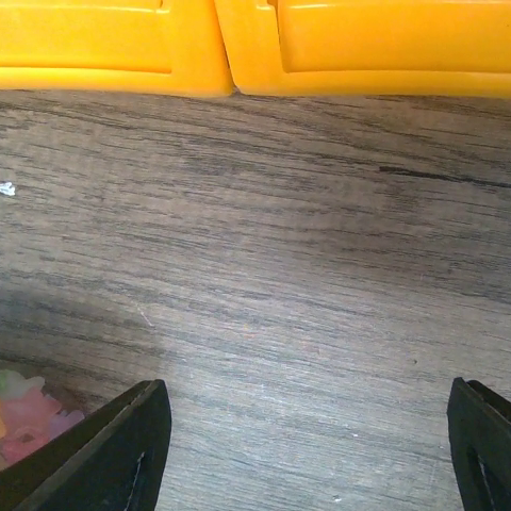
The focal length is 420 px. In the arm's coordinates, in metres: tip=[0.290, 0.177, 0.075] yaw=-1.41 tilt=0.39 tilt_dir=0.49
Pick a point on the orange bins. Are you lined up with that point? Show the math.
Orange bins: pixel (91, 48)
Going straight down, the gripper lands at: (329, 335)
Gap right in the image ≈ -0.065 m
Gap up in the image ≈ 0.092 m
Image right, in the arm's axes = (cos(yaw), sin(yaw)) = (cos(-1.41), sin(-1.41)) = (0.160, -0.987)
Image up, in the arm's axes = (-sin(yaw), cos(yaw)) = (0.987, 0.160)
Move = gap right · image right + gap up · image up = -0.065 · (0.160, -0.987) + 0.092 · (0.987, 0.160) = (0.080, 0.079) m
Target = tip + move = (0.290, 0.177) + (0.080, 0.079) = (0.370, 0.256) m
Distance to move = √(0.080² + 0.079²) = 0.112 m
Lined up (within 0.02 m)? 0.112 ≥ 0.02, so no
